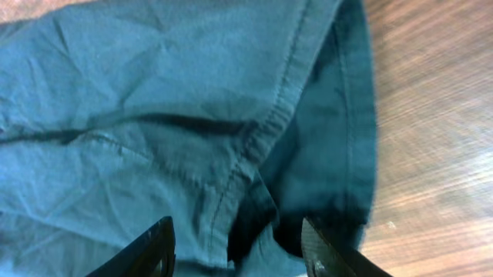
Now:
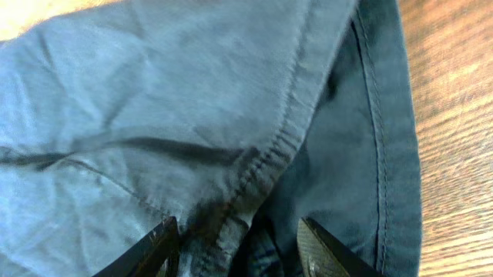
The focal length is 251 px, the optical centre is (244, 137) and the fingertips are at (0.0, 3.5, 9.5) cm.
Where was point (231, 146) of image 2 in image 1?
[234, 119]
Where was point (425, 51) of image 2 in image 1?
[385, 45]
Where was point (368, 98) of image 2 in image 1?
[343, 81]
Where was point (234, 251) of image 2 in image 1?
[241, 198]
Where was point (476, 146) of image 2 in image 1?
[418, 116]
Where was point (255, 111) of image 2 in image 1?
[254, 92]
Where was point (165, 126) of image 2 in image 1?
[175, 104]
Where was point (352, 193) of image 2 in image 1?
[329, 153]
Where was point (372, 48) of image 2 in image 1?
[346, 42]
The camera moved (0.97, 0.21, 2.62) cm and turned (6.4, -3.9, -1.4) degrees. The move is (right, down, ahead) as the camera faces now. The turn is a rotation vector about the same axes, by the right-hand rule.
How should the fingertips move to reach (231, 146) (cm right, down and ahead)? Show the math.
Same point in image 1: (234, 119)
Lens distortion: small
Without the rotation = (234, 119) rotated by (-6.4, 3.9, 1.4) degrees = (251, 147)
Parallax in x = 251 - 231 = 20 px
Pixels from centre = 251 - 244 = 7 px
Depth = (focal length * move right - pixels from centre * move ahead) / parallax = (251 * 0.97 - 7 * 2.62) / 20 = (243.47 - 18.34) / 20 = 225.13 / 20 = 11.3 cm
Right of the camera = (x - centre x) * depth / focal length = (231 - 244) * 11.3 / 251 = -0.6 cm
Down from the camera = (y - centre y) * depth / focal length = (146 - 137) * 11.3 / 251 = 0.4 cm
From the fingertips = (right, down, depth) - fingertips = (-0.6, 0.4, 11.3) - (0.0, 3.5, 9.5) = (-0.6, -3.1, 1.8) cm
Would closing now pinch that exact spot? no
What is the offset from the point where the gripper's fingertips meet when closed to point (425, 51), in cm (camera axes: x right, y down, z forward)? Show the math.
Same point in image 1: (385, 45)
Lens distortion: small
Without the rotation = (385, 45) rotated by (-6.4, 3.9, 1.4) degrees = (405, 76)
Parallax in y = 76 - 51 = 25 px
Pixels from centre = 76 - 137 = -61 px
Depth = (focal length * move down - pixels from centre * move ahead) / parallax = (251 * 0.21 - (-61) * 2.62) / 25 = (52.71 - (-159.82)) / 25 = 212.53 / 25 = 8.5 cm
Right of the camera ~ 6.3 cm
Down from the camera ~ -3.0 cm
From the fingertips = (right, down, depth) - fingertips = (6.3, -3.0, 8.5) - (0.0, 3.5, 9.5) = (6.3, -6.5, -1.0) cm
Would closing now pinch that exact spot? no
